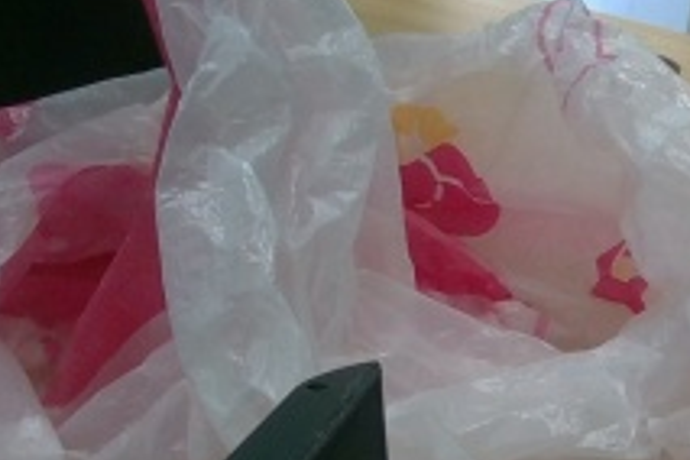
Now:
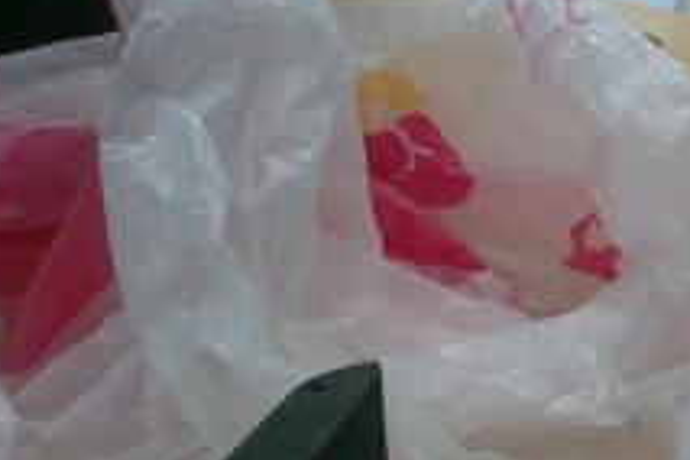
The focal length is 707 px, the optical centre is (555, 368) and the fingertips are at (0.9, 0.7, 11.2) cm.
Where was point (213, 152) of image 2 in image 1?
[263, 199]
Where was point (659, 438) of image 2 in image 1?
out of view
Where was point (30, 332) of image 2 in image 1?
[78, 364]
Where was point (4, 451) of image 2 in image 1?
out of view
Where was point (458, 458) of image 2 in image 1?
out of view
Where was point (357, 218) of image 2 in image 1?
[392, 252]
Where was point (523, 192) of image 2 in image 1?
[549, 221]
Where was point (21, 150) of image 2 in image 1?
[70, 188]
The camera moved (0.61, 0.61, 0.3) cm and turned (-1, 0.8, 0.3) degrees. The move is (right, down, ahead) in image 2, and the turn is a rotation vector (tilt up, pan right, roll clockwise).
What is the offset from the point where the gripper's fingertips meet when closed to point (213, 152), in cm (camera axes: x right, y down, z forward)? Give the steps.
Match in image 1: (263, 199)
Lens distortion: small
With the camera's turn undone = (263, 199) rotated by (1, -0.8, -0.3) degrees = (249, 186)
Parallax in x = 249 - 213 = 36 px
Pixels from centre = 249 - 555 = -306 px
Depth = (focal length * move right - pixels from centre * move ahead) / parallax = (707 * 0.61 - (-306) * 0.3) / 36 = (431.27 - (-91.8)) / 36 = 523.07 / 36 = 14.5 cm
Right of the camera = (x - centre x) * depth / focal length = (213 - 555) * 14.5 / 707 = -7.0 cm
Down from the camera = (y - centre y) * depth / focal length = (152 - 368) * 14.5 / 707 = -4.4 cm
From the fingertips = (right, down, depth) - fingertips = (-7.0, -4.4, 14.5) - (0.9, 0.7, 11.2) = (-7.9, -5.1, 3.3) cm
Would the fingertips close on that exact spot? no
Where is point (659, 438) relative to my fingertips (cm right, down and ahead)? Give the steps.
Match in image 1: out of view, so can't triangulate
Depth ≈ 19.1 cm
Right of the camera = (x - centre x) * depth / focal length = (659 - 555) * 19.1 / 707 = 2.8 cm
Down from the camera = (y - centre y) * depth / focal length = (438 - 368) * 19.1 / 707 = 1.9 cm
From the fingertips = (right, down, depth) - fingertips = (2.8, 1.9, 19.1) - (0.9, 0.7, 11.2) = (1.9, 1.2, 7.9) cm
Would the fingertips close on that exact spot? no
